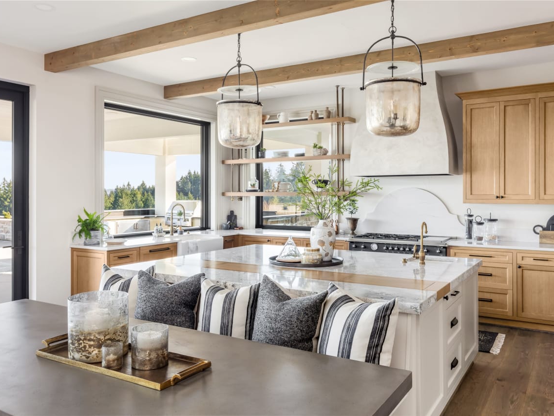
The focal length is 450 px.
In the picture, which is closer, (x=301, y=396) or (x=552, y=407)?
(x=301, y=396)

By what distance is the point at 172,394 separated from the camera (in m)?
1.15

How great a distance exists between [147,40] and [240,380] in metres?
3.14

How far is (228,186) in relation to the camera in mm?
6842

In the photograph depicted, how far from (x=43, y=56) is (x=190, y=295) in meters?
3.24

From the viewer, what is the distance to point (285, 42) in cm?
401

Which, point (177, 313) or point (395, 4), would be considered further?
point (395, 4)

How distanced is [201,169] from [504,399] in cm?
488

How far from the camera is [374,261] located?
128 inches

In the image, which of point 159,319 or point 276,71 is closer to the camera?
point 159,319

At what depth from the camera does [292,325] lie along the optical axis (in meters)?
2.01

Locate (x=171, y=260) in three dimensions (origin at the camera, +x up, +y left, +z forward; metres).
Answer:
(-0.39, 0.77, 3.29)

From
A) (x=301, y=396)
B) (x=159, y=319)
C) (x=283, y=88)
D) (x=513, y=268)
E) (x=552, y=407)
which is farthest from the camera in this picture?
(x=283, y=88)

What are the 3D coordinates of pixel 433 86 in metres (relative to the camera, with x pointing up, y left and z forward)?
(1.33, -1.73, 4.89)

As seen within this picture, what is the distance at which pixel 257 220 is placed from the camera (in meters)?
6.84

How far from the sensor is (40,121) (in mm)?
4299

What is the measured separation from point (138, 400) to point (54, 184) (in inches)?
152

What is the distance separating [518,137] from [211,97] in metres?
3.94

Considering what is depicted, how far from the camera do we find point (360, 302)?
6.83ft

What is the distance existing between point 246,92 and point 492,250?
309 cm

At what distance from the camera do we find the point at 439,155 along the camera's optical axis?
4833mm

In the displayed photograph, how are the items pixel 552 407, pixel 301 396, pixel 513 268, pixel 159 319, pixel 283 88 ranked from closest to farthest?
pixel 301 396 < pixel 159 319 < pixel 552 407 < pixel 513 268 < pixel 283 88

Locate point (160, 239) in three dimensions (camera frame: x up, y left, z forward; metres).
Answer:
(-0.36, 1.36, 5.21)
